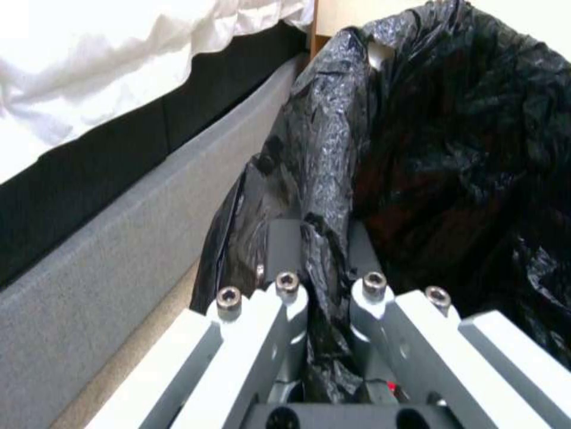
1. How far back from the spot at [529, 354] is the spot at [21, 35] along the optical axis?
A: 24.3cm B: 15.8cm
B
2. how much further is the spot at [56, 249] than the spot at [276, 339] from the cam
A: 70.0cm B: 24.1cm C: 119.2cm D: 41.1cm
B
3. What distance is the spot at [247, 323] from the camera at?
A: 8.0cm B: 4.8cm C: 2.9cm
A
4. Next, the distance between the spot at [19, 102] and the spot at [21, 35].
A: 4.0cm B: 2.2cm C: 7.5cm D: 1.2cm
A
